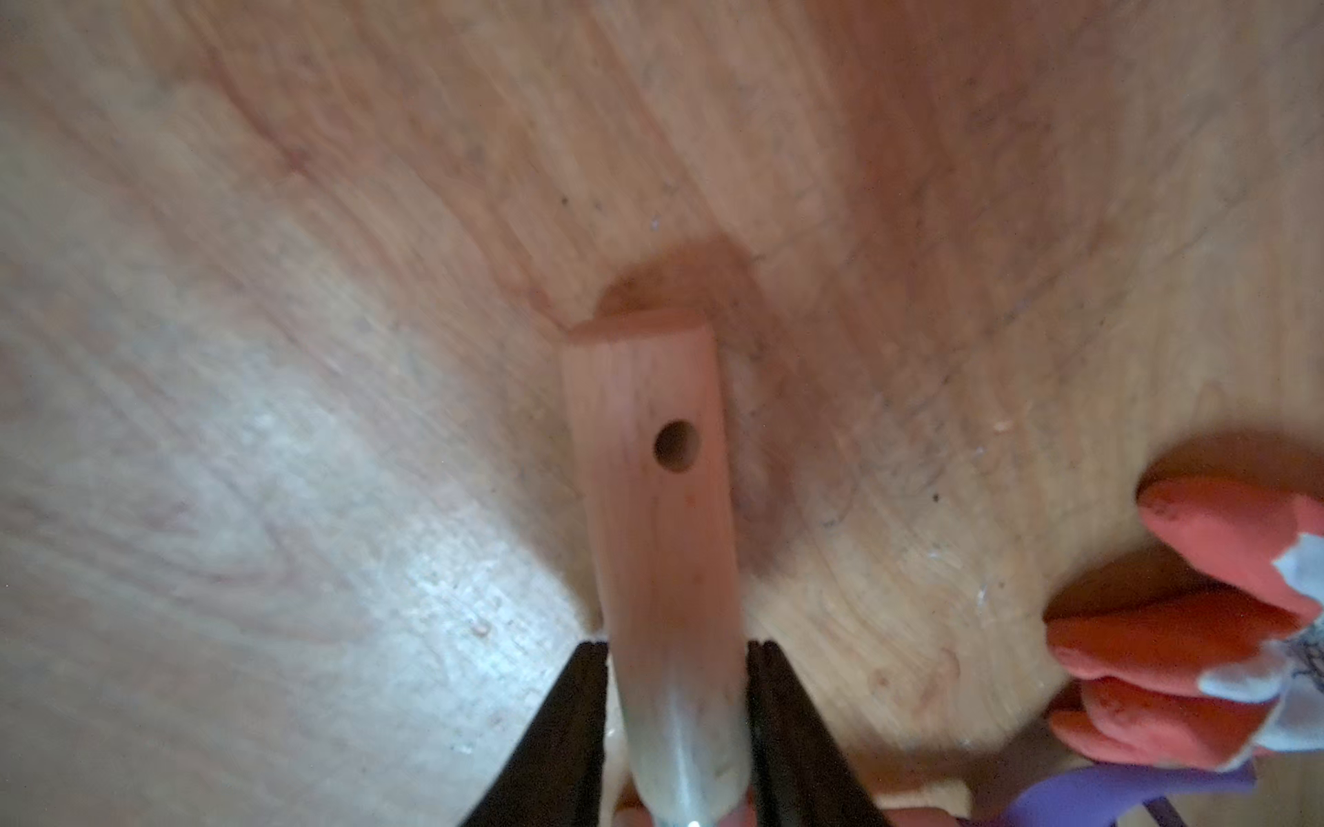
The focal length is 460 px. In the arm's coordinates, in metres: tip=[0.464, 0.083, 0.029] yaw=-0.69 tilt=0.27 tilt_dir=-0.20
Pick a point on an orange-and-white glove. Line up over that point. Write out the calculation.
Orange-and-white glove: pixel (1197, 670)
Going straight down, the gripper lands at: (669, 662)
Gap right in the image: about 0.130 m
Gap up in the image: about -0.019 m
Image right, in the arm's axes = (cos(yaw), sin(yaw)) = (cos(-0.69), sin(-0.69)) = (0.771, -0.637)
Image up, in the arm's axes = (-sin(yaw), cos(yaw)) = (0.637, 0.771)
Move = gap right * image right + gap up * image up = 0.130 * (0.771, -0.637) + (-0.019) * (0.637, 0.771) = (0.088, -0.097) m
New position = tip + move = (0.464, 0.083) + (0.088, -0.097) = (0.552, -0.014) m
Length of the move = sqrt(0.088^2 + (-0.097)^2) = 0.131 m
Lined up to begin with (within 0.02 m)? 0.131 >= 0.02, so no
